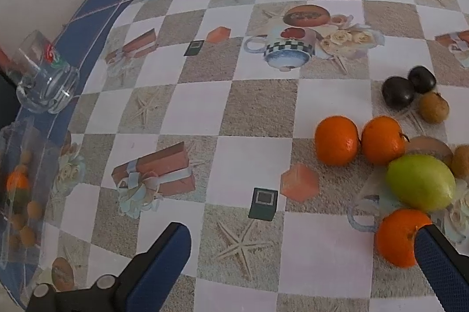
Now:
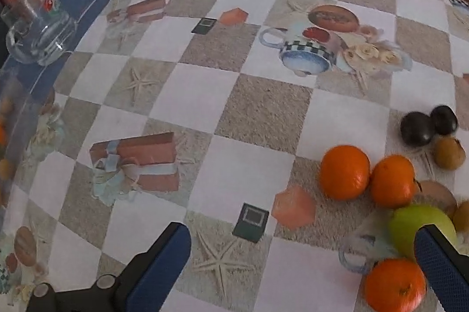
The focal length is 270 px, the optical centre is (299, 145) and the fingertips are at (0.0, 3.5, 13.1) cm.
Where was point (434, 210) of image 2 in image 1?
[428, 158]
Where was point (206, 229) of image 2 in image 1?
[225, 217]
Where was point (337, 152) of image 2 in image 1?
[325, 124]
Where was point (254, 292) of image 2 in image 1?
[276, 267]
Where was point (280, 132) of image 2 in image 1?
[275, 121]
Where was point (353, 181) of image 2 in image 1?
[344, 145]
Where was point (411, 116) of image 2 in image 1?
[389, 81]
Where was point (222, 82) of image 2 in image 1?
[219, 91]
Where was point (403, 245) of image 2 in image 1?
[405, 195]
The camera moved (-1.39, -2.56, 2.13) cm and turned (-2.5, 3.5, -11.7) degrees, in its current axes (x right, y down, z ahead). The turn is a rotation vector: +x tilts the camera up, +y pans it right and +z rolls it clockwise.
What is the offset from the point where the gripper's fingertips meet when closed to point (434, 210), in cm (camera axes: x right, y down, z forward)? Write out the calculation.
Match in image 1: (428, 158)
Lens distortion: too large to triangulate
Depth by eye ≈ 15.5 cm
Right of the camera ≈ 8.7 cm
Down from the camera ≈ 4.1 cm
From the fingertips = (right, down, depth) − fingertips = (8.7, 4.1, 15.5) − (0.0, 3.5, 13.1) = (8.7, 0.6, 2.4) cm
Is that point where the fingertips would close? no
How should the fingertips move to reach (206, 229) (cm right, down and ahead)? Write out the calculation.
Match in image 1: (225, 217)
Lens distortion: too large to triangulate
Depth by eye ≈ 17.7 cm
Right of the camera ≈ -6.6 cm
Down from the camera ≈ 5.9 cm
From the fingertips = (right, down, depth) − fingertips = (-6.6, 5.9, 17.7) − (0.0, 3.5, 13.1) = (-6.6, 2.4, 4.6) cm
Is that point where the fingertips would close? no
